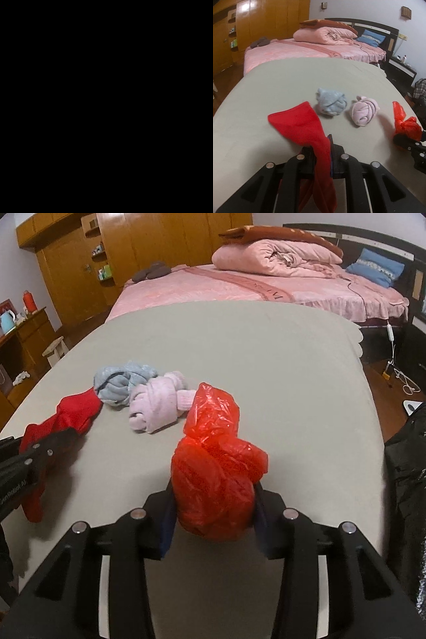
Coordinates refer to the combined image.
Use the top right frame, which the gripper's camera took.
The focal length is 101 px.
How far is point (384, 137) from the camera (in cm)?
14.7
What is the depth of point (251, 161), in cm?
10.3
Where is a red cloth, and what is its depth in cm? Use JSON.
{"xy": [297, 124], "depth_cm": 14.6}
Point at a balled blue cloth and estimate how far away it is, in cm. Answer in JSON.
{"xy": [331, 104], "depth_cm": 14.7}
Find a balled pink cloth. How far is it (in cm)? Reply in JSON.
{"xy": [364, 111], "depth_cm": 14.7}
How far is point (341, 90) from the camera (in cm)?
22.8
